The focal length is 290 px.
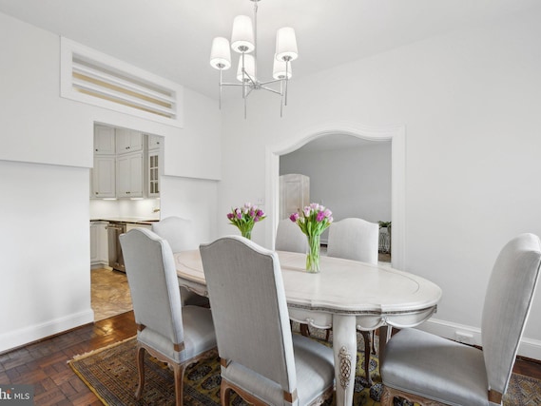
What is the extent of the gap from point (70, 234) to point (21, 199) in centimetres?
51

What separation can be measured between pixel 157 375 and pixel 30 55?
2.83 m

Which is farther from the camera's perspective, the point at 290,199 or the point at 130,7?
the point at 290,199

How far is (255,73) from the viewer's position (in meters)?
2.46

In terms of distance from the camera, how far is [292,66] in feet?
10.6

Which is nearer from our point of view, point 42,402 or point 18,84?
point 42,402

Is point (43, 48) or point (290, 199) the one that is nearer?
point (43, 48)

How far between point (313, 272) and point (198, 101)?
308cm

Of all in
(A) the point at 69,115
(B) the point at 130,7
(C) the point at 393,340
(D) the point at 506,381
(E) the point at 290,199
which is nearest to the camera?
(D) the point at 506,381

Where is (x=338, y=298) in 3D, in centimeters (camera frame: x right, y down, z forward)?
(33, 46, 139)

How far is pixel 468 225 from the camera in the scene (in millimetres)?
2525

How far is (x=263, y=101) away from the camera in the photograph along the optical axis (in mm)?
3872

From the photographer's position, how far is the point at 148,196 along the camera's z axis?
4789mm

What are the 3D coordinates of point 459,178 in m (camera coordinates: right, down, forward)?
(1.68, -0.22, 2.56)

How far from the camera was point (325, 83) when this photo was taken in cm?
333

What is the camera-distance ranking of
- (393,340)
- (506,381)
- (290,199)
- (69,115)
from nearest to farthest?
(506,381) < (393,340) < (69,115) < (290,199)

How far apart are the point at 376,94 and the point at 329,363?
263 cm

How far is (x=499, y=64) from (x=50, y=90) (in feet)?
12.8

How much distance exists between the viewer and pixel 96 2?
2225 mm

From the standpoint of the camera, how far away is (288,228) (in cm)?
298

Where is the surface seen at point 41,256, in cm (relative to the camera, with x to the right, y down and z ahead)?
(-208, 48, 264)

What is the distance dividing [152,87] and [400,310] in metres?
3.56

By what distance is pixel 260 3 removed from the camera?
7.18 feet
